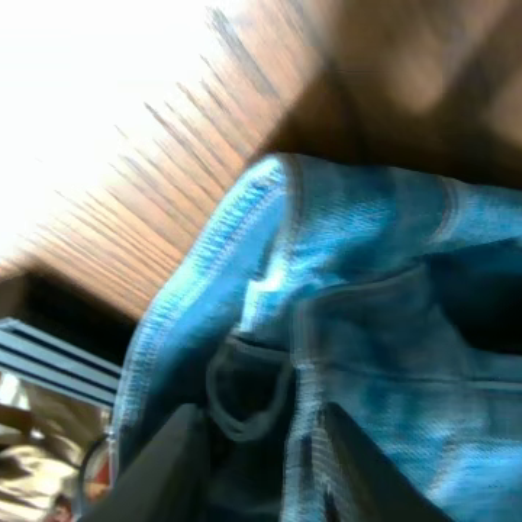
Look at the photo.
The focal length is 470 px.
* **gap fingertips the navy garment at (493, 313):** 87 millimetres.
